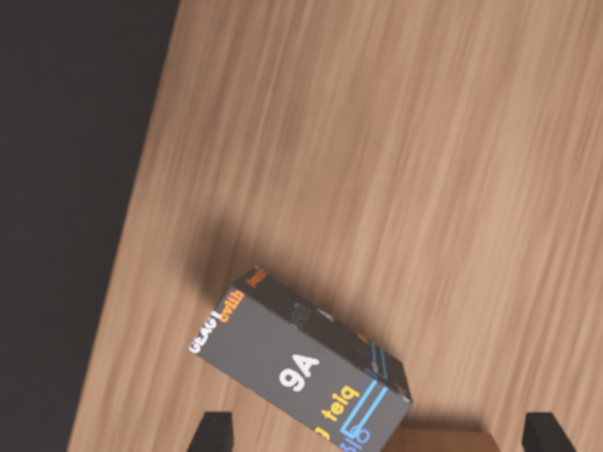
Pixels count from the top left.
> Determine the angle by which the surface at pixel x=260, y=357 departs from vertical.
Approx. 90°.
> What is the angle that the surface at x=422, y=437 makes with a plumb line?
Approx. 0°.
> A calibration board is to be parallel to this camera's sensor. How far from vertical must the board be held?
Approx. 83°.
